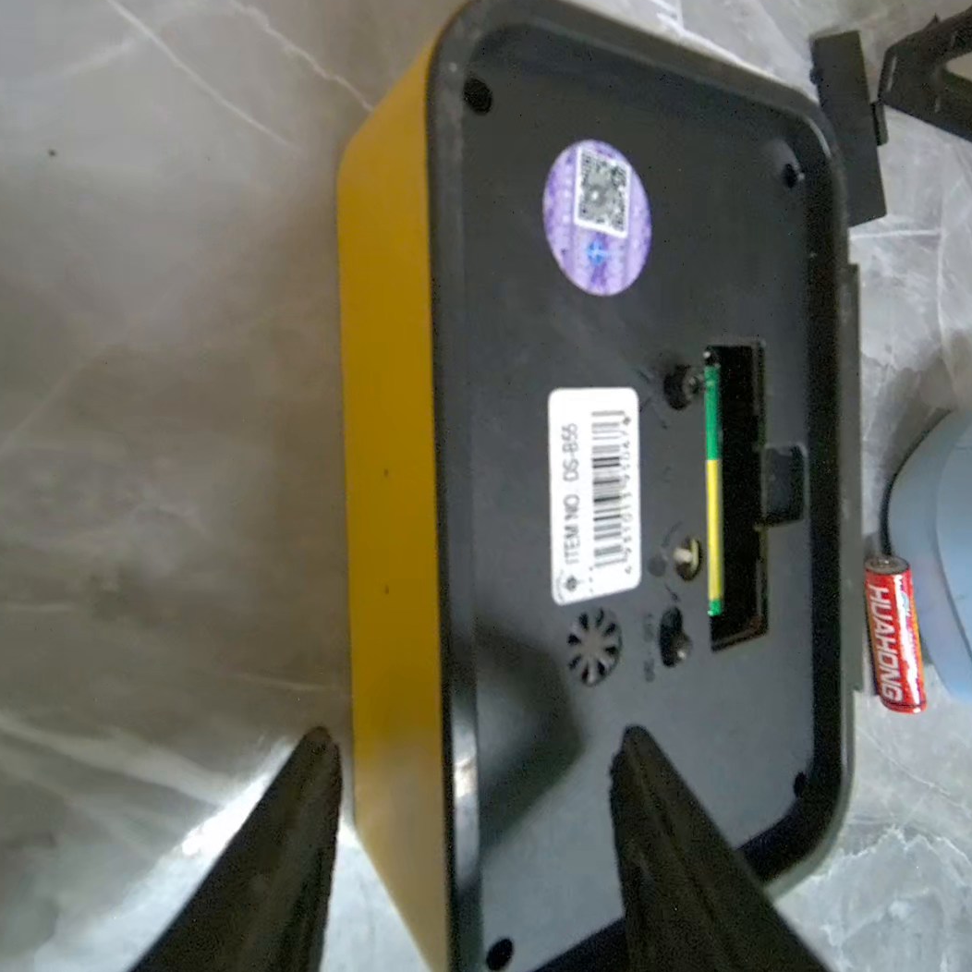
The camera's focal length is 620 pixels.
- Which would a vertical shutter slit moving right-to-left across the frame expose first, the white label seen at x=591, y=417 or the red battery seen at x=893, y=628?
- The red battery.
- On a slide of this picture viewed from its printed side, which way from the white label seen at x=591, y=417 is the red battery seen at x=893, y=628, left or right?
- Right.
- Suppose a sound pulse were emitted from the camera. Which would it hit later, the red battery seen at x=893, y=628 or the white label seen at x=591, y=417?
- The red battery.
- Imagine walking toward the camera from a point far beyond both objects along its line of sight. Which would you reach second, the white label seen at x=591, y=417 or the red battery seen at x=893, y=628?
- The white label.
